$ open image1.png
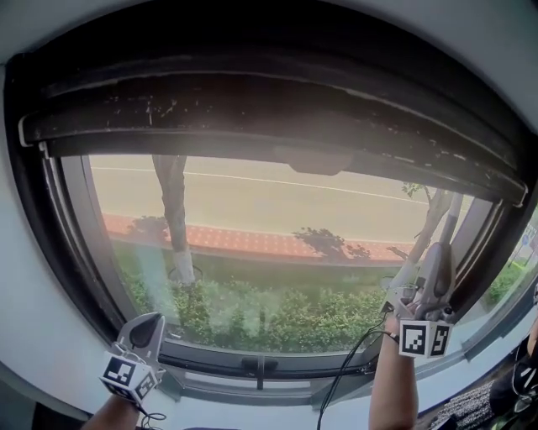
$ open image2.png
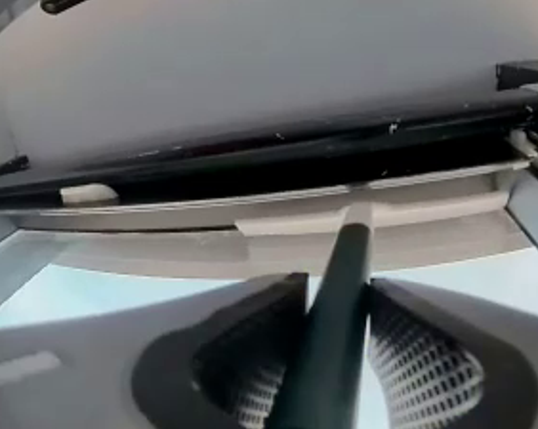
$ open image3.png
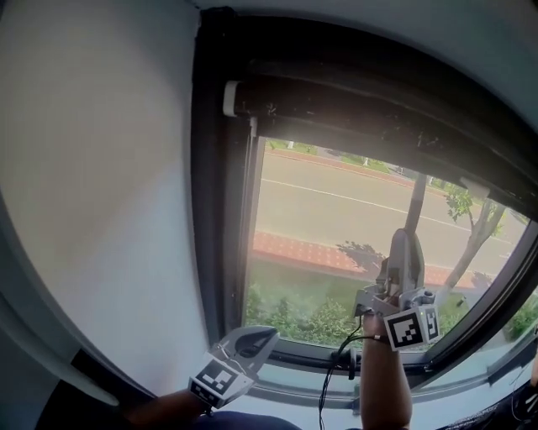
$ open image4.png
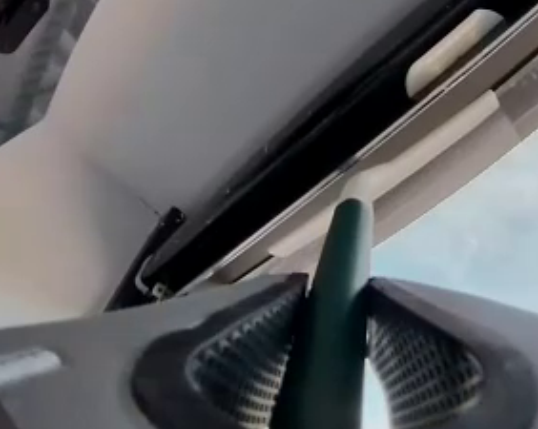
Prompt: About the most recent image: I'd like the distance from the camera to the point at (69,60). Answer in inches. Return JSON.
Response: {"value_in": 13.7}

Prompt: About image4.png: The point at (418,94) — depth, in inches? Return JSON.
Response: {"value_in": 5.9}

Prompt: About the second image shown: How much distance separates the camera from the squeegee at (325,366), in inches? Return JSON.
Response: {"value_in": 3.6}

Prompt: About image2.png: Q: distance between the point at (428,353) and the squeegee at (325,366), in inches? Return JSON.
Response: {"value_in": 1.3}

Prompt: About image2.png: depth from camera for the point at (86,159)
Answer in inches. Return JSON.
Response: {"value_in": 19.0}

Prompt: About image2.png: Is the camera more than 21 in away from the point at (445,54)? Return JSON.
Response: {"value": false}

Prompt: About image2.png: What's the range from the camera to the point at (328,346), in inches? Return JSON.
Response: {"value_in": 3.8}

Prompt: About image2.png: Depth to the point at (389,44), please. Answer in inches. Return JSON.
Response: {"value_in": 10.0}

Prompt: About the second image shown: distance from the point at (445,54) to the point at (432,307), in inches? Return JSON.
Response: {"value_in": 11.3}

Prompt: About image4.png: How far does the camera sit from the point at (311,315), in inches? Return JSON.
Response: {"value_in": 4.3}

